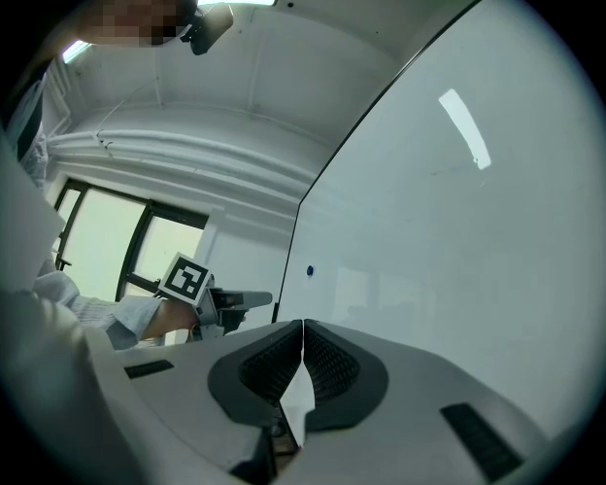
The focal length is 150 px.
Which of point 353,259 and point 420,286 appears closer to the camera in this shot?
point 420,286

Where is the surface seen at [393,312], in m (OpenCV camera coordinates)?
(0.106, 0.082, 0.146)

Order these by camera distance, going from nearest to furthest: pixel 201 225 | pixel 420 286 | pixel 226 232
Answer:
pixel 420 286 → pixel 226 232 → pixel 201 225

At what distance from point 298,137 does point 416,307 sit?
225.7 centimetres

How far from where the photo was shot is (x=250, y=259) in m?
1.277

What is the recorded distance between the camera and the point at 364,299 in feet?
0.647

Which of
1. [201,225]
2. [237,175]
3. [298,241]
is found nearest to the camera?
[298,241]

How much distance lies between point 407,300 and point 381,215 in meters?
0.133

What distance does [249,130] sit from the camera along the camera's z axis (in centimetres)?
155.8

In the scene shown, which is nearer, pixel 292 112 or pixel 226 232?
pixel 226 232

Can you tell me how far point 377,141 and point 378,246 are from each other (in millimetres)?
239

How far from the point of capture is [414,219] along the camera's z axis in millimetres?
155

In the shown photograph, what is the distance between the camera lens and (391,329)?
13.9 centimetres

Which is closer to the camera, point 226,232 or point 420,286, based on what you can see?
point 420,286

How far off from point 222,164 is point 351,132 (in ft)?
3.468

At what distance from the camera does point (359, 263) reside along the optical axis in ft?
0.764

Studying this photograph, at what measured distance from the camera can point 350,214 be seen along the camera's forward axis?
0.998ft

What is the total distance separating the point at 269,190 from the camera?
1.275 meters

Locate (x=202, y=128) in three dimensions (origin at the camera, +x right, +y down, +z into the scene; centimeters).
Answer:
(-125.6, -143.1, 136.6)

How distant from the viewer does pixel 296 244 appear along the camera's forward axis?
68.2 centimetres

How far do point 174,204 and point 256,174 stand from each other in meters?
1.098

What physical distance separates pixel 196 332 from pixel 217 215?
52.49 inches

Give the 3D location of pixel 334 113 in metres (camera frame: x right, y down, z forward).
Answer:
(0.421, -1.740, 1.592)
